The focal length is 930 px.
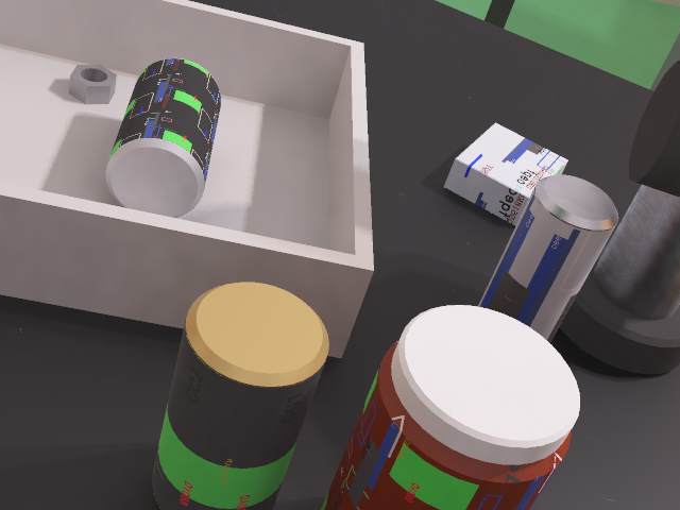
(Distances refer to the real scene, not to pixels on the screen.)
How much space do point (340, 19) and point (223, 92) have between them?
241mm

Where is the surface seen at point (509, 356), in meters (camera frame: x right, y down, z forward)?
(0.074, 0.044, 0.404)

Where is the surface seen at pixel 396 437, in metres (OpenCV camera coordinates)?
(0.023, 0.075, 0.385)

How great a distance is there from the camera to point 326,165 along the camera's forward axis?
0.757 metres

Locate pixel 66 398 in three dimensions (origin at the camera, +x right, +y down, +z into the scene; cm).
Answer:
(-15.1, 7.9, 51.3)

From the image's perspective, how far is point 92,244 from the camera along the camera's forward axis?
53.6 centimetres

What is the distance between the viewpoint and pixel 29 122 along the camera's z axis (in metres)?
0.696

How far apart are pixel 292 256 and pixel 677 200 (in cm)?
25.4

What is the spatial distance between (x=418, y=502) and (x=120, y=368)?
0.730ft

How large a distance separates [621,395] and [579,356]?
40 millimetres

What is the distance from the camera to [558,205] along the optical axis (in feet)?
1.782

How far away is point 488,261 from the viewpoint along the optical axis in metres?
0.717

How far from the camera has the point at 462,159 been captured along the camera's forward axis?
76.6cm

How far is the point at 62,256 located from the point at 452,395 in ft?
0.888

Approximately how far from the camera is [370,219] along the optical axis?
588 millimetres

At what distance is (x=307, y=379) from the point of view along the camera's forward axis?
0.408 meters

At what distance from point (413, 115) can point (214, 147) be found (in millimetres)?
218

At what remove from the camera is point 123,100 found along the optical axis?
2.472ft
